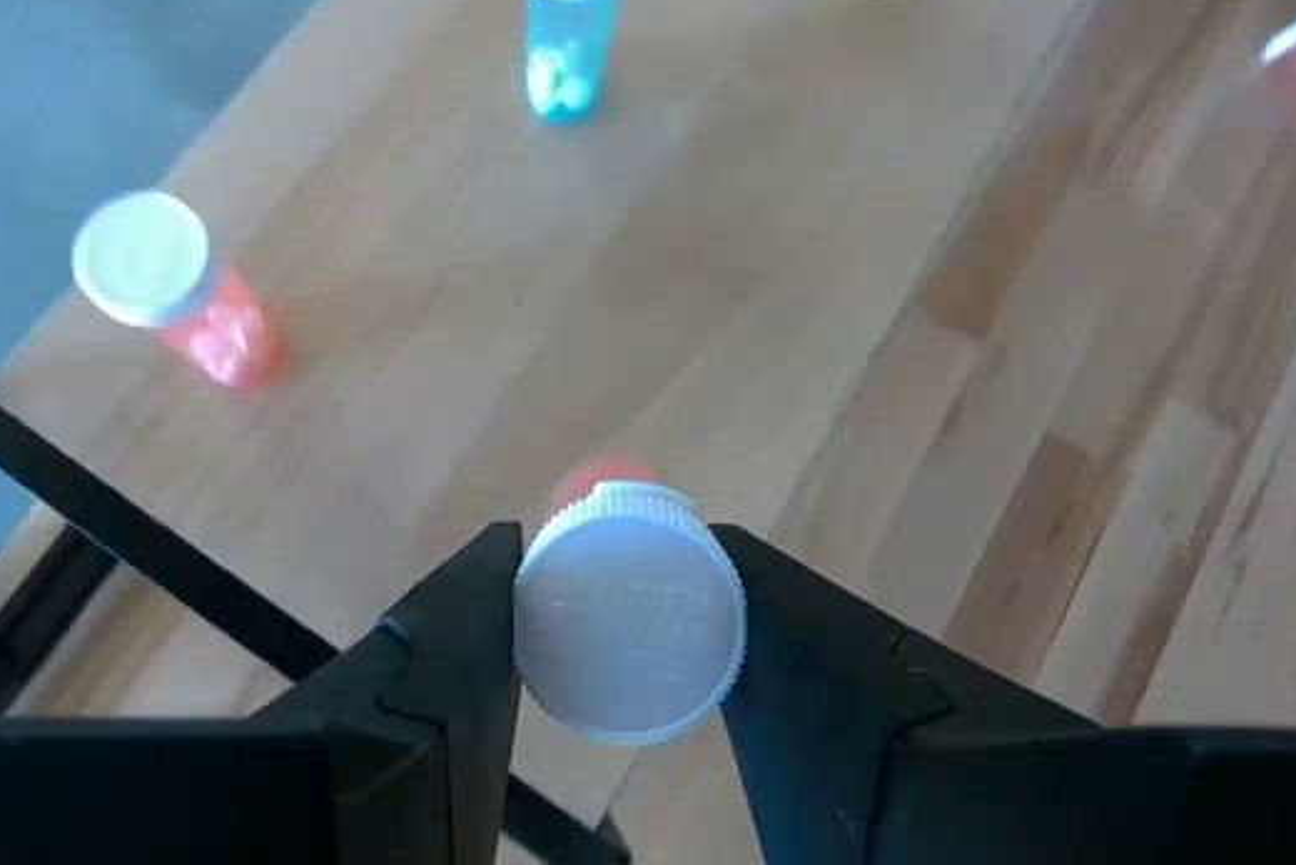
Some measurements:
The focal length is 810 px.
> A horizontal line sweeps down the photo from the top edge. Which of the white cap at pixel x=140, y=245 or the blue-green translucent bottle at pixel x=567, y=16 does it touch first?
the blue-green translucent bottle
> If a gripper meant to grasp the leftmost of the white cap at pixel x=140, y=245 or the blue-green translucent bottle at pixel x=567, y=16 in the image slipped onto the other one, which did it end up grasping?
the blue-green translucent bottle
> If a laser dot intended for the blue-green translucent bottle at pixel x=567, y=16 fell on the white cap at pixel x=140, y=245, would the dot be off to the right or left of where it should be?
left
